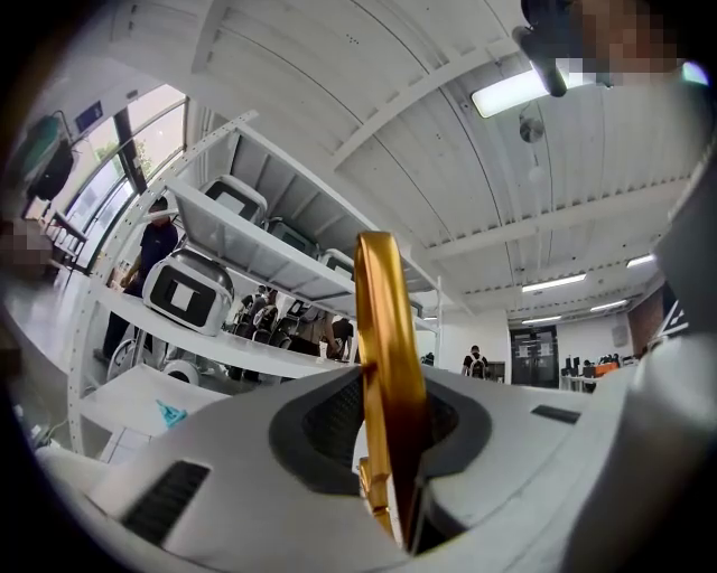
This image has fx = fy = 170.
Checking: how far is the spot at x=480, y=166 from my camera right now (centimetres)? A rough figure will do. 128 cm
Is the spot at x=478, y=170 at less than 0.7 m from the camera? No
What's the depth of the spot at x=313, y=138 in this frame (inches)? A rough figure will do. 53 in
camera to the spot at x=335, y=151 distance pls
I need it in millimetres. 1470 mm
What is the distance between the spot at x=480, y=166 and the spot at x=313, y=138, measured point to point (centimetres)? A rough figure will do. 168 cm
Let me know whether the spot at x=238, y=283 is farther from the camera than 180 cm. Yes
